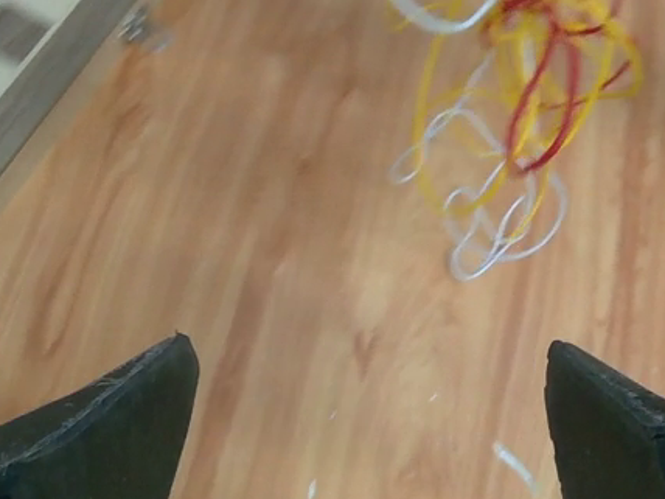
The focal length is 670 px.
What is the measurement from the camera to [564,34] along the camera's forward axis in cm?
43.9

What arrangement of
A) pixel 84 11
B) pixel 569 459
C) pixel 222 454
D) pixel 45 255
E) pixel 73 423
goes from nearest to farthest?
pixel 73 423, pixel 569 459, pixel 222 454, pixel 45 255, pixel 84 11

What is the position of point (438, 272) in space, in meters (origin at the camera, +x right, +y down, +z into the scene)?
(0.060, 0.013, 0.374)

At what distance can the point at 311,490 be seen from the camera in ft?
1.08

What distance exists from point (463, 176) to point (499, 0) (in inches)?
5.24

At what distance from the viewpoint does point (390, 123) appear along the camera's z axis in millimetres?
403

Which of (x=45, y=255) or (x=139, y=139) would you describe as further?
(x=139, y=139)

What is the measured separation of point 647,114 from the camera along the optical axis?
0.42 metres

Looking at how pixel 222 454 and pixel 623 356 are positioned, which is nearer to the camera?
pixel 222 454

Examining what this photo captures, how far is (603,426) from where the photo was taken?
0.11 m

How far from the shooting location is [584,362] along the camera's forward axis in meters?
0.12

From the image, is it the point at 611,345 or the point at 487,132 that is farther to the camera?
the point at 487,132

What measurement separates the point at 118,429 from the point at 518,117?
14.13 inches

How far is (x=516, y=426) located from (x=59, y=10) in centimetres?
33.4

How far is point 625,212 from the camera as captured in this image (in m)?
0.40

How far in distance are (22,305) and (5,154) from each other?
7.6 cm

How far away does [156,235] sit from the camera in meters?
0.36

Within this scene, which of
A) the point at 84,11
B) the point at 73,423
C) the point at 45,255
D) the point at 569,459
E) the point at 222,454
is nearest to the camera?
the point at 73,423

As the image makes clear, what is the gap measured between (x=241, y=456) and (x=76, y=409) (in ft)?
0.80

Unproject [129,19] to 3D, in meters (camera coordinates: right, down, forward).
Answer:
(-0.114, -0.130, 0.392)

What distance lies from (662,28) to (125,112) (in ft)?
1.16

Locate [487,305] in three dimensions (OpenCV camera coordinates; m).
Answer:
(0.087, 0.031, 0.370)

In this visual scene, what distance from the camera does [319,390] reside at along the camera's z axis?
34.5 centimetres
